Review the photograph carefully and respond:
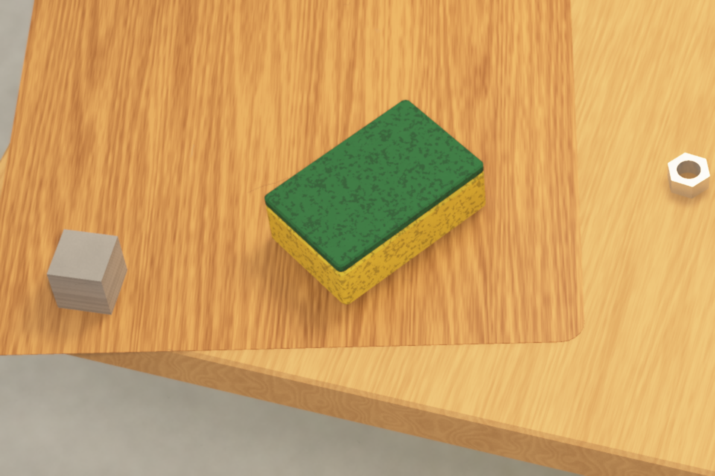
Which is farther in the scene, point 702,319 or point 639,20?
point 639,20

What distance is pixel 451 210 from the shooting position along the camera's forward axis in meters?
1.048

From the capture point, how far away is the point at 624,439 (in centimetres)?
97.8

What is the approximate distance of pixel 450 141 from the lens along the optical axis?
1052 millimetres

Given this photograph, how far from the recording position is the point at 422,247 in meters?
1.050

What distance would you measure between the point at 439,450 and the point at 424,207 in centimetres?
78.1

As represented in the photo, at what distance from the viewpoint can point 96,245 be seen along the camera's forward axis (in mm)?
1039

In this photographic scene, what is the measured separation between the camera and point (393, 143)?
1055mm

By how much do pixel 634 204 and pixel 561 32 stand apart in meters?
0.124

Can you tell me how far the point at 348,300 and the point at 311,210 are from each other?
4.8 cm

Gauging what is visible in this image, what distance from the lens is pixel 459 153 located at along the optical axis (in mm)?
1047

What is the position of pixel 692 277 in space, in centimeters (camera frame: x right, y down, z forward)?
(16.5, 1.9, 103.1)

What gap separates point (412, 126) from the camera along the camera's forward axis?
3.479 feet

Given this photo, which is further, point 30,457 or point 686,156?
point 30,457

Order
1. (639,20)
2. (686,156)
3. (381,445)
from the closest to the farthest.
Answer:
(686,156) < (639,20) < (381,445)

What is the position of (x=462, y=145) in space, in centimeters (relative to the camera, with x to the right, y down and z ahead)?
(5.3, -4.7, 105.1)

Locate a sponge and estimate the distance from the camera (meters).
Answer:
(375,201), 1.033 meters

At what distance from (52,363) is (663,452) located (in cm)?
99.3
